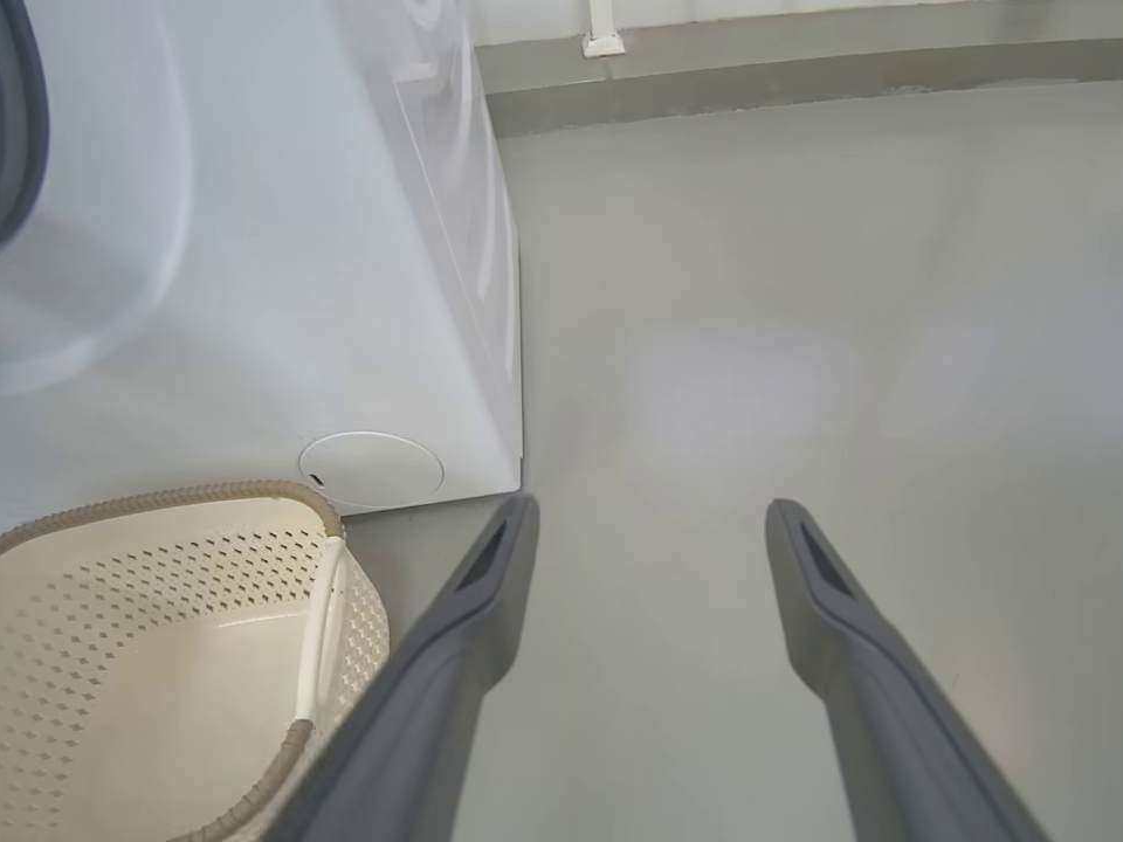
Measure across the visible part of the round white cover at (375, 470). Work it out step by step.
True size ≈ 10.0 cm
Edges: (301, 470), (442, 470)
Size in the image = 442 − 301 = 141 px
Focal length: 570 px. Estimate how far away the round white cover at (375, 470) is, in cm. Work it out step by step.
Distance = focal length × true size / size in the image = 570 × 10.0 / 141 = 40.4 cm
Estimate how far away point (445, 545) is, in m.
0.460
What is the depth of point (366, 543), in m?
0.467
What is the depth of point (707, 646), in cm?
39.8
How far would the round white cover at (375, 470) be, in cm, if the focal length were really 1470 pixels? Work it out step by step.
Distance = focal length × true size / size in the image = 1470 × 10.0 / 141 = 104.3 cm
